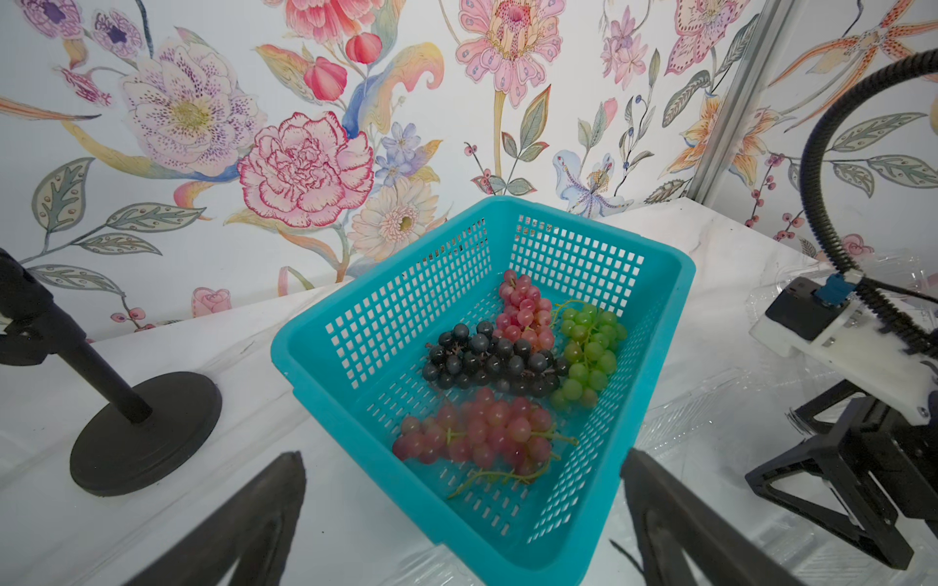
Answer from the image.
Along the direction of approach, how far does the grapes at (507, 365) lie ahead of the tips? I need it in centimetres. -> 20.2 centimetres
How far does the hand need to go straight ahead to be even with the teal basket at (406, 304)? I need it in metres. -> 0.253 metres
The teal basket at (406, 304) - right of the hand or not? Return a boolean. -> false
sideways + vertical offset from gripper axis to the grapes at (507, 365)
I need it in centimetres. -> right 4.3 centimetres, down 13.1 centimetres
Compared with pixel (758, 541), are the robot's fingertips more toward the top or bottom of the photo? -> top
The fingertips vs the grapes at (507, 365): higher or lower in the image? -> lower
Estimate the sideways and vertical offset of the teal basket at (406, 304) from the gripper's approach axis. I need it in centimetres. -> left 6.5 centimetres, down 9.3 centimetres
